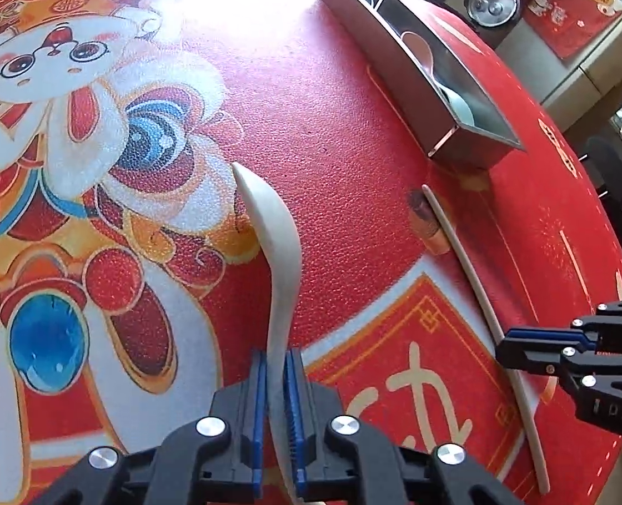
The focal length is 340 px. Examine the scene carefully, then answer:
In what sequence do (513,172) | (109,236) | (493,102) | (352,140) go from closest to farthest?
(109,236), (352,140), (493,102), (513,172)

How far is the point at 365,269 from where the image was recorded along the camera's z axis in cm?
16.6

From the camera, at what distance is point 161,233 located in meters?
0.13

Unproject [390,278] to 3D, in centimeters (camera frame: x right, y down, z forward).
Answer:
(4.0, 1.3, 17.0)

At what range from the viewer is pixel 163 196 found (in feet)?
0.47

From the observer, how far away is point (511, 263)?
224 millimetres

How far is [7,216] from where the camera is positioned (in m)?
0.11

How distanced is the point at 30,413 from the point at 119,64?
0.663 feet

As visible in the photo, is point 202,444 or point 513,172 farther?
point 513,172

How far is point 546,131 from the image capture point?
1.459 ft

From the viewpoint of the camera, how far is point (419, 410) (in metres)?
0.14

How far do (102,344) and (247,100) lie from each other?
15.8 cm

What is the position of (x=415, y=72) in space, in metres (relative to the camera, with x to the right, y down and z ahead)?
(0.081, -0.136, 0.225)

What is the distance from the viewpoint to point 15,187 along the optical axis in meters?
0.11

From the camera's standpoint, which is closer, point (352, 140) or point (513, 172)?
point (352, 140)

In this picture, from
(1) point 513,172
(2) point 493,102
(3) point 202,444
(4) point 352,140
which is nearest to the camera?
(3) point 202,444

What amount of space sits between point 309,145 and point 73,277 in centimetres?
14.1

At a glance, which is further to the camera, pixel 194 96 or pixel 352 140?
pixel 352 140

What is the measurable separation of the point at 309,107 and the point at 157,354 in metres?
0.17

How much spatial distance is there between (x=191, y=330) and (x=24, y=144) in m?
0.14

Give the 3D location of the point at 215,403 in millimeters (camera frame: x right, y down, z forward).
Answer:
(-27, 43, 88)

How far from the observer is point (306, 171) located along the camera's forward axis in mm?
180

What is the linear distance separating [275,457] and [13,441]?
103mm
